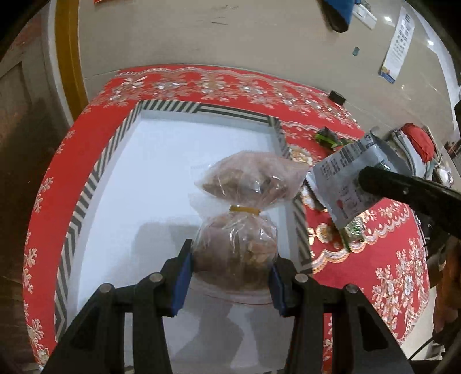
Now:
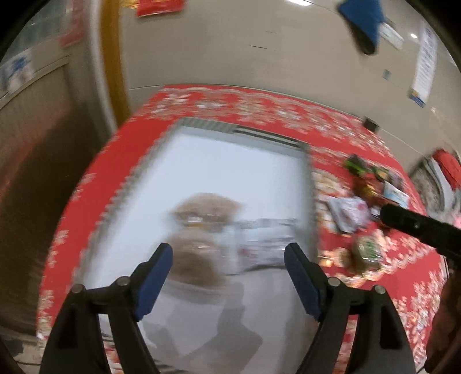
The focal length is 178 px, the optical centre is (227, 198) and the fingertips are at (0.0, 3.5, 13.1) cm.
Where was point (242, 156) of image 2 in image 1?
[208, 135]
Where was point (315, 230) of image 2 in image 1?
[293, 208]
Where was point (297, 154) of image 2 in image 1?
[265, 130]
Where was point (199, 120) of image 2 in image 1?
[160, 102]
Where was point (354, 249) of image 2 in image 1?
[335, 224]
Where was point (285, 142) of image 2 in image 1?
[252, 117]
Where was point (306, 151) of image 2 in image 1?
[274, 126]
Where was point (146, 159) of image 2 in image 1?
[107, 151]
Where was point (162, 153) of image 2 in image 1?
[124, 141]
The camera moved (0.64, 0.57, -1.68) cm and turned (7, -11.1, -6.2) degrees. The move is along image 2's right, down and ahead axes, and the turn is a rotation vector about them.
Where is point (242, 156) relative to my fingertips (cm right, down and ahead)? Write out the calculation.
Same point in image 1: (208, 135)
Lens distortion: small
Without the rotation = (208, 135) rotated by (-7, 11.1, 6.2) degrees = (248, 159)
Disparity in x = 248 - 242 = 6 px, too small to triangulate
Depth ≈ 27.8 cm
Right of the camera ≈ 2.3 cm
Down from the camera ≈ -6.8 cm
Offset = (right, down, depth) - fingertips = (2.3, -6.8, 27.8) - (0.0, 3.5, 13.1) = (2.3, -10.3, 14.7) cm
Between the fingers? no
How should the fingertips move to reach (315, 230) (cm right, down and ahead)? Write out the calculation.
Same point in image 1: (293, 208)
Lens distortion: too large to triangulate
Depth ≈ 18.1 cm
Right of the camera ≈ 9.9 cm
Down from the camera ≈ 3.6 cm
Offset = (right, down, depth) - fingertips = (9.9, 3.6, 18.1) - (0.0, 3.5, 13.1) = (9.9, 0.1, 5.0) cm
Between the fingers? no
